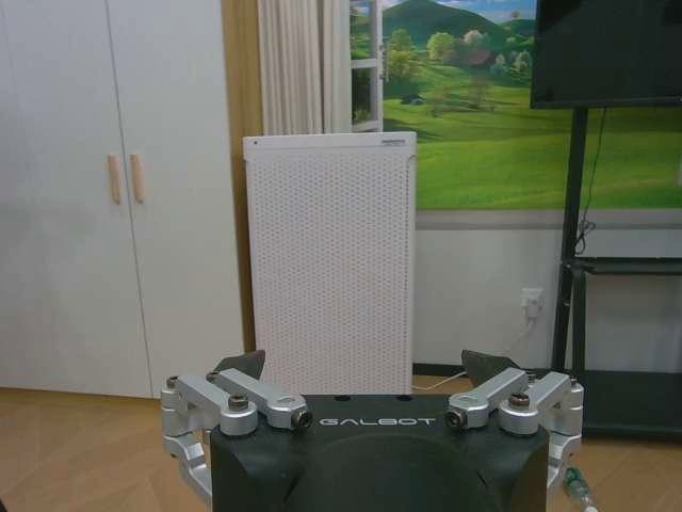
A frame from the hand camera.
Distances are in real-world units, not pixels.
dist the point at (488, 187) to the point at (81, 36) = 161 centimeters
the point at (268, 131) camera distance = 172 centimeters
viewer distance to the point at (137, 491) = 129 centimeters
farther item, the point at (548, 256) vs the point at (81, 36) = the point at (548, 256)
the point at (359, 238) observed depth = 138 centimeters
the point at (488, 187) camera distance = 178 centimeters
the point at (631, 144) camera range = 165 centimeters
